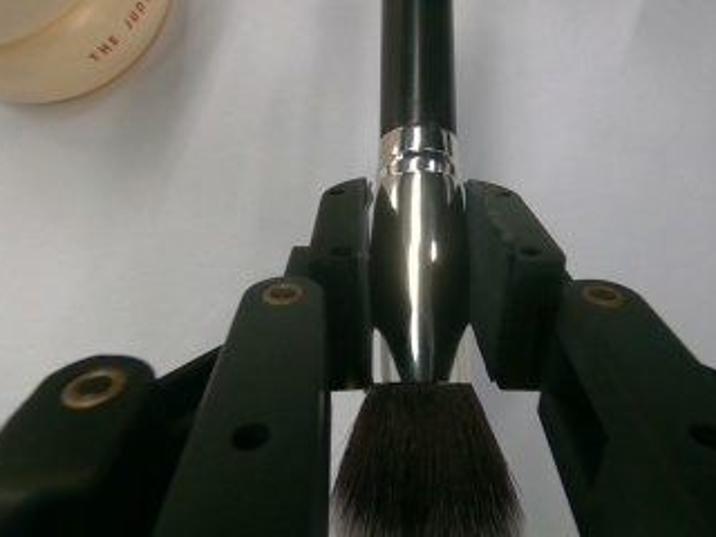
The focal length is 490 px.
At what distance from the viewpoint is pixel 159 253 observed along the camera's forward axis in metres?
0.18

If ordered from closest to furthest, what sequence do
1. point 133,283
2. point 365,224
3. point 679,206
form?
1. point 365,224
2. point 679,206
3. point 133,283

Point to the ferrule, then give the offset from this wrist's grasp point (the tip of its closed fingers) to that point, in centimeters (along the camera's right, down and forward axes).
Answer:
(417,269), offset (0.0, 0.5, -1.0)

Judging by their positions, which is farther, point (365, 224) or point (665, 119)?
point (665, 119)

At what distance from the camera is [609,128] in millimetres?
168

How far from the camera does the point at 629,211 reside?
16.1 centimetres

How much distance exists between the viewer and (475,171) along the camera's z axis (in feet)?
0.56

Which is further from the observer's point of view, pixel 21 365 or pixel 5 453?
pixel 21 365

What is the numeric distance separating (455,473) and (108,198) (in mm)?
169

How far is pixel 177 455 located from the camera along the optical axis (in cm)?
6.9

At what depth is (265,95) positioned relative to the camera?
0.19 metres

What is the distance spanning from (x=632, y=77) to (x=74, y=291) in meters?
0.22

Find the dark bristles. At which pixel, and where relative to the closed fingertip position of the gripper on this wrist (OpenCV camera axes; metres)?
[419,459], offset (-0.001, 0.038, -0.023)

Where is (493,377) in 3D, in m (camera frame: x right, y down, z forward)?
(0.025, 0.020, 0.088)

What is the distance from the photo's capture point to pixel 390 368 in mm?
95

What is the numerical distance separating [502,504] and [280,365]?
45 millimetres

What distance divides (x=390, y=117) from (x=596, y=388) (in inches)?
2.88

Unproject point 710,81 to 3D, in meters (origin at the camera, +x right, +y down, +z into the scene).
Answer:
(0.127, -0.068, 0.166)

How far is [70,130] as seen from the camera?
200 mm
